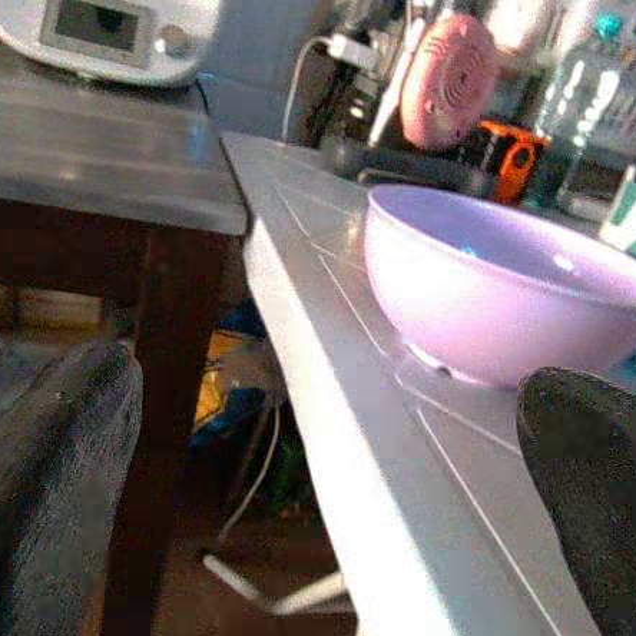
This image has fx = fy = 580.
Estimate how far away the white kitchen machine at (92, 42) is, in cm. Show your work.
True size ≈ 23.3 cm
Edge pixels: (6, 42), (211, 42)
Size in pixels = 211 - 6 = 205 px
Depth = focal length · true size / size in pixels = 580 · 23.3 / 205 = 65.9 cm
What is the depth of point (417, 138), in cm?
69.4
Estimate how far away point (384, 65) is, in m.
0.760
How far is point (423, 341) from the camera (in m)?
0.268
